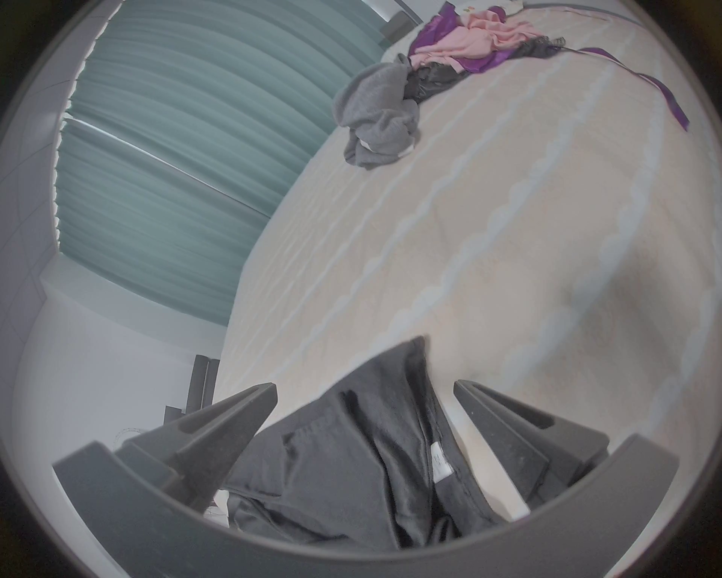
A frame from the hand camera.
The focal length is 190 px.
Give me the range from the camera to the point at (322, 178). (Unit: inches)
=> Depth: 21.1 in.
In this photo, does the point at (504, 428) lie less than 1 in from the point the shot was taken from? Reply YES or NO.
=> NO
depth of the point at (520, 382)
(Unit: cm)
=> The point at (520, 382) sits about 8.1 cm away.
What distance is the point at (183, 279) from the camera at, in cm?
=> 161.1 cm from the camera.
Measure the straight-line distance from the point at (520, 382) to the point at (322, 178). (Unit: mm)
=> It comes to 624 mm.
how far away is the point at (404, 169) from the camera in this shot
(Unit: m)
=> Roughly 0.235 m.
